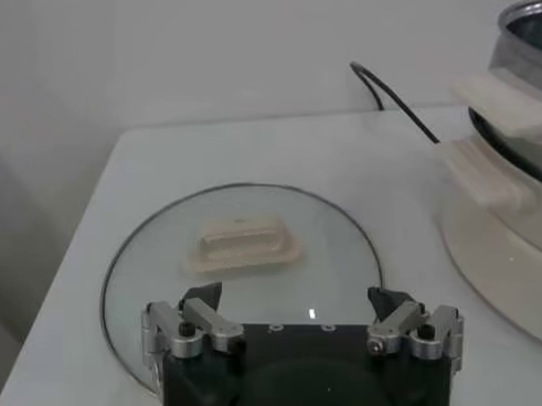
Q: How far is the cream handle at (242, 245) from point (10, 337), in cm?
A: 57.6 centimeters
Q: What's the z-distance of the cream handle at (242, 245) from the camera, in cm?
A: 34.3 centimeters
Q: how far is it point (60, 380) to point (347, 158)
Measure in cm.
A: 41.7 centimeters
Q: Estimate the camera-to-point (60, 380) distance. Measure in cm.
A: 28.3 centimeters
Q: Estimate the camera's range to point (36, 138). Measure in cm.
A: 58.5 centimeters
